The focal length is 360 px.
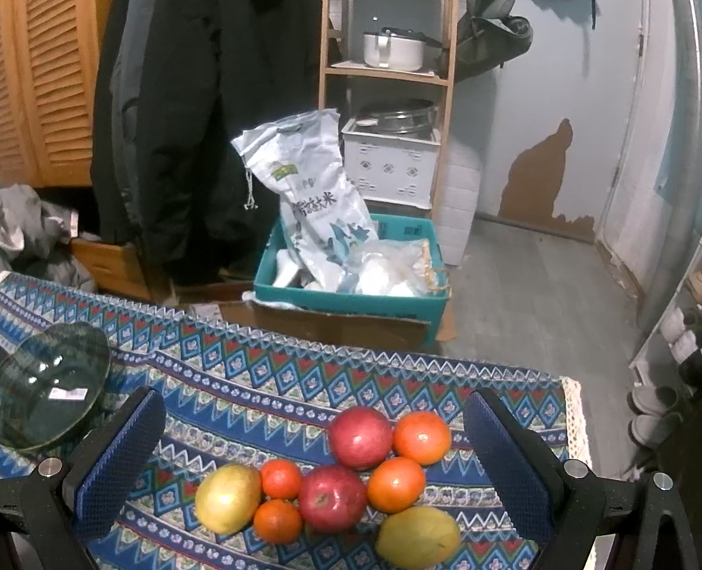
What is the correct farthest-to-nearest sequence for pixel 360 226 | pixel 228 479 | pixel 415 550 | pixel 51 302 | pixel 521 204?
1. pixel 521 204
2. pixel 360 226
3. pixel 51 302
4. pixel 228 479
5. pixel 415 550

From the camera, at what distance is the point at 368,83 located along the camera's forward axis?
94.1cm

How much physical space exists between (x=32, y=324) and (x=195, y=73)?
572mm

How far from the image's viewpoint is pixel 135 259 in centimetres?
92.1

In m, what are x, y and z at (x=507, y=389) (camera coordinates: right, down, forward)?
(0.213, 0.138, 0.443)

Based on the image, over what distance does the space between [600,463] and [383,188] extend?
927mm

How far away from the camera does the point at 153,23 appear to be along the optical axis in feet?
1.625

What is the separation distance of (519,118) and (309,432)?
1529 mm

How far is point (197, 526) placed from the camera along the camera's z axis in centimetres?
29.3

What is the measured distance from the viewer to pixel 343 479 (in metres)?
0.310

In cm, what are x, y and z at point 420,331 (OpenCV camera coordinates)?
(13.1, 8.6, 66.9)

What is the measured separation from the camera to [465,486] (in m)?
0.358

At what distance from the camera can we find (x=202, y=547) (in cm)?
27.5

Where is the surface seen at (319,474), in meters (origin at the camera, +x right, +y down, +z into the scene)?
(-0.027, 0.183, 0.315)

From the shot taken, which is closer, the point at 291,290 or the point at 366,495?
the point at 366,495

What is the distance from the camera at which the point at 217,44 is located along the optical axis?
56.6 centimetres

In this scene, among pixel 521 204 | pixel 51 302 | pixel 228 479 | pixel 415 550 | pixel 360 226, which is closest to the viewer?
pixel 415 550

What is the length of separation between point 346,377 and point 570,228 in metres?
1.659

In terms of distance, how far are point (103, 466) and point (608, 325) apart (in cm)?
150.2

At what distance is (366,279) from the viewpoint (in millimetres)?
668

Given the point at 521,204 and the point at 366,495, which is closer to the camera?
the point at 366,495

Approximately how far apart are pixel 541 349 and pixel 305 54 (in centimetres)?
108.1
